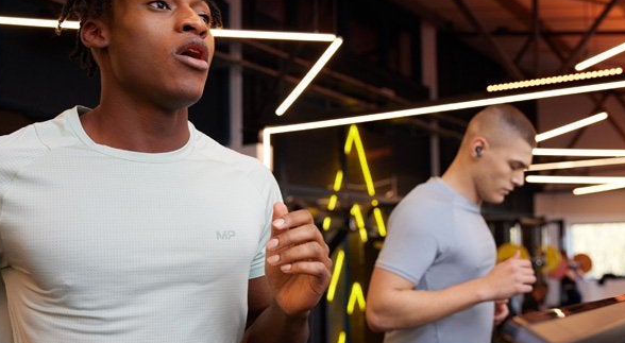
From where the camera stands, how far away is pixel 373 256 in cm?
700

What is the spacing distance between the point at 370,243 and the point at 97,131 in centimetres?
612

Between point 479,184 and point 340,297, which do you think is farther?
point 340,297

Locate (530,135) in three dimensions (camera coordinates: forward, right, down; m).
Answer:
(2.68, 0.65, -0.11)

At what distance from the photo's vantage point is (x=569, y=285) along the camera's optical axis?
39.7 ft

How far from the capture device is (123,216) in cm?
129

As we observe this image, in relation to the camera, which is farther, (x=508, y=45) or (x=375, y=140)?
(x=508, y=45)

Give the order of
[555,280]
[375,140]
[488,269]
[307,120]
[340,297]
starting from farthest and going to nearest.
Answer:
[555,280] → [375,140] → [340,297] → [307,120] → [488,269]

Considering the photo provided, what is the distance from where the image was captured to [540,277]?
12.2 m

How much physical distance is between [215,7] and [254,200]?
44 cm

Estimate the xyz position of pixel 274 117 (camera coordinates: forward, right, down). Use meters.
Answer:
(8.77, -0.37, -0.53)

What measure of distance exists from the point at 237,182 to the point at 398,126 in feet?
34.6

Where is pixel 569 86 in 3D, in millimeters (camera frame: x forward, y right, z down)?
(3794, 1083, -359)

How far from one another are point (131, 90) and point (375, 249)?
587 cm

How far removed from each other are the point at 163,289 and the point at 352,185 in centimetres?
895

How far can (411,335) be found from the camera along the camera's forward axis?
242 centimetres

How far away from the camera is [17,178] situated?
4.24 ft

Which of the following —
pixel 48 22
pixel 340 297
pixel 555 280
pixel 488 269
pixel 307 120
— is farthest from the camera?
pixel 555 280

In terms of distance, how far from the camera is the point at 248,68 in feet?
27.3

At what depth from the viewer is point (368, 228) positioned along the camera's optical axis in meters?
9.39

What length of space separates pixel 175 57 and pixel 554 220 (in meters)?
16.3

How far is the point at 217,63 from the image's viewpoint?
26.1ft

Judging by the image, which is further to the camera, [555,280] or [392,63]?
[555,280]
